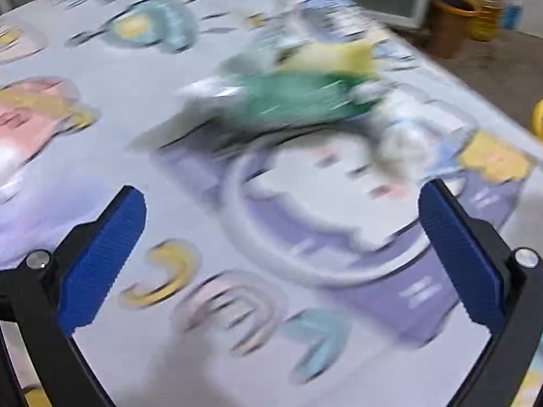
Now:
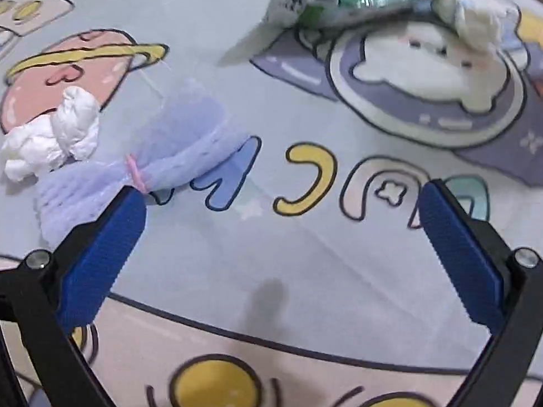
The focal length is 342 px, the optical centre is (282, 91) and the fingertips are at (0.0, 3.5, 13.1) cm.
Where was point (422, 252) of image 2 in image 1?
[243, 374]
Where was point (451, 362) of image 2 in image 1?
out of view
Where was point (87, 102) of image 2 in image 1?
[10, 155]
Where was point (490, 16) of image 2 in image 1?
[419, 143]
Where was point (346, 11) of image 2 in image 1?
[257, 119]
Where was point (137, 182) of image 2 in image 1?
[27, 238]
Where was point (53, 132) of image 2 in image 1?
out of view
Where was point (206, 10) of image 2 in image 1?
[144, 84]
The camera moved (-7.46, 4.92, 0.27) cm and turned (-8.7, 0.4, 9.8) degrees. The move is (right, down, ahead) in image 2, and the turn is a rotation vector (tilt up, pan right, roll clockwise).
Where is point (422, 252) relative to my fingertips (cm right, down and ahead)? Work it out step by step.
Match in image 1: (243, 374)
Lens distortion: too large to triangulate
Depth by eye ≈ 16.2 cm
Right of the camera ≈ 7.7 cm
Down from the camera ≈ 8.8 cm
From the fingertips = (right, down, depth) − fingertips = (7.7, 8.8, 16.2) − (0.0, 3.5, 13.1) = (7.7, 5.3, 3.1) cm
Between the fingers? no
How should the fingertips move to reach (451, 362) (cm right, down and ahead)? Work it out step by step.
Match in image 1: out of view, so can't triangulate
Depth by eye ≈ 11.4 cm
Right of the camera ≈ 8.5 cm
Down from the camera ≈ 13.5 cm
From the fingertips = (right, down, depth) − fingertips = (8.5, 13.5, 11.4) − (0.0, 3.5, 13.1) = (8.5, 10.0, -1.7) cm
Between the fingers? no
